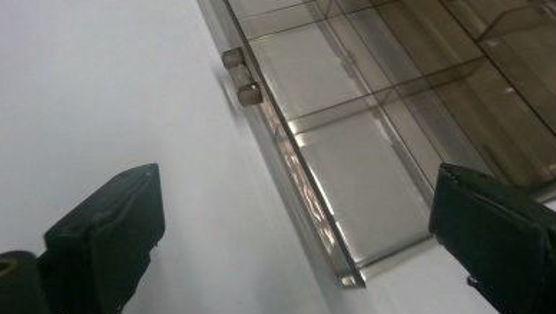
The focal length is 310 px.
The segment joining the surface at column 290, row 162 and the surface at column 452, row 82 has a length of 5 inches.
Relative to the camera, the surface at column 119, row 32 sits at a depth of 7 inches.
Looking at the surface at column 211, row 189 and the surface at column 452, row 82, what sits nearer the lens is the surface at column 211, row 189.
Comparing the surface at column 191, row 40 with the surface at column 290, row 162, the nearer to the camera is the surface at column 290, row 162.
